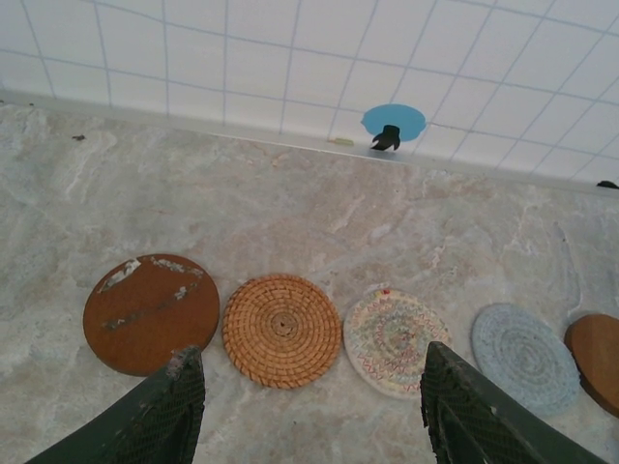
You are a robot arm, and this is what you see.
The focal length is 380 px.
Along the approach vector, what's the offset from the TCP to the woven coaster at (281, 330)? 0.191 m forward.
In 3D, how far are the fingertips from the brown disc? Estimated at 0.262 m.
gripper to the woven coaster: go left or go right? I'd say left.
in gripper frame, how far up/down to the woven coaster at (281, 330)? The gripper should go 0.159 m down.
